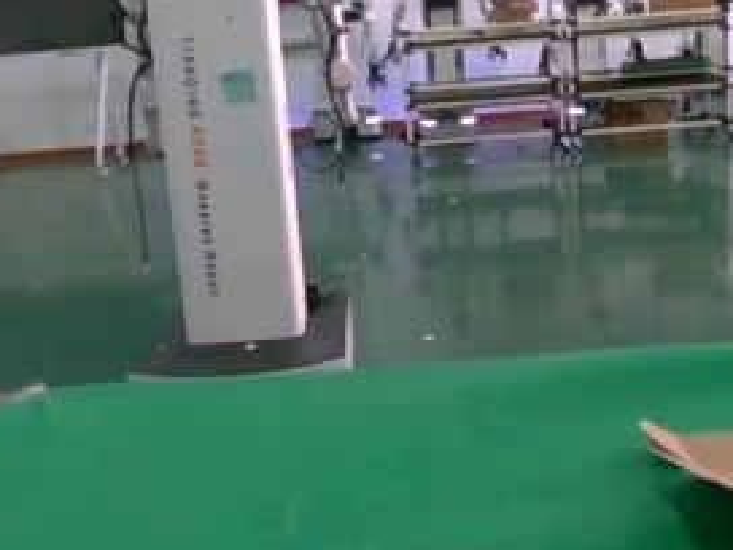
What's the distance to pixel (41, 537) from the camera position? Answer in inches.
26.3 in
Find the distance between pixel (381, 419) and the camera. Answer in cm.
80.1 cm
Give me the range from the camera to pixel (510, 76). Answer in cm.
613.2 cm
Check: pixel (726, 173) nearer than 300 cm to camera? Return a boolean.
false
